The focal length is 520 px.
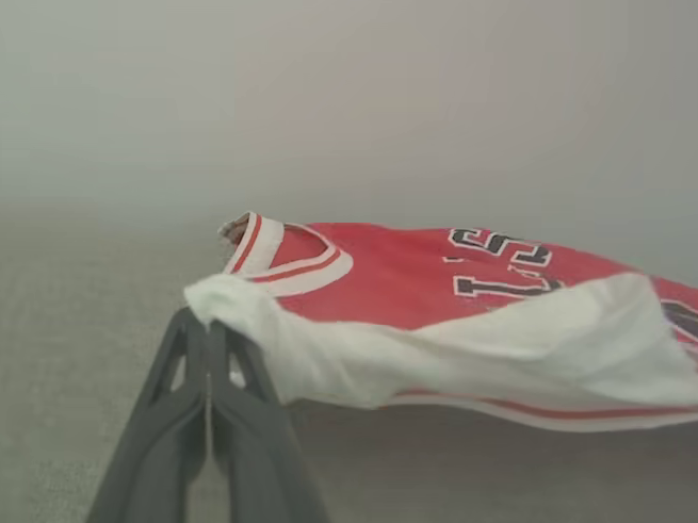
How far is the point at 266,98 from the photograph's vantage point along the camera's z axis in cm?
42.5

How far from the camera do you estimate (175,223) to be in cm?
47.4

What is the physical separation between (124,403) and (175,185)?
292 mm

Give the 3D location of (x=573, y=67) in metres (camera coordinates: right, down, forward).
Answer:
(0.172, -0.151, 0.456)

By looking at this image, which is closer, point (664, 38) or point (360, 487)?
point (360, 487)

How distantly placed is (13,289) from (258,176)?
0.26 m

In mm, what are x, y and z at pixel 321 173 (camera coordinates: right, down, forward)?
(-25, -78, 471)

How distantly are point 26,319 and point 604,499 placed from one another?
0.27 metres

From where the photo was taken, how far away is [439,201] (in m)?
0.51

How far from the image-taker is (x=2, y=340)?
8.05 inches

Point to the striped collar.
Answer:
(288, 257)

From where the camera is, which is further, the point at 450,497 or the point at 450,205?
the point at 450,205

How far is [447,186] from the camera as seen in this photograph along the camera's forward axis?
0.50 metres

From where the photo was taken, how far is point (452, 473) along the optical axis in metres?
0.23

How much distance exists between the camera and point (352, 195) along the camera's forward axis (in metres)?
0.49

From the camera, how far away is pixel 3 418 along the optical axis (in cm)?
17.4

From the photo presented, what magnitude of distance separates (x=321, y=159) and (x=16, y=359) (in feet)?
1.04
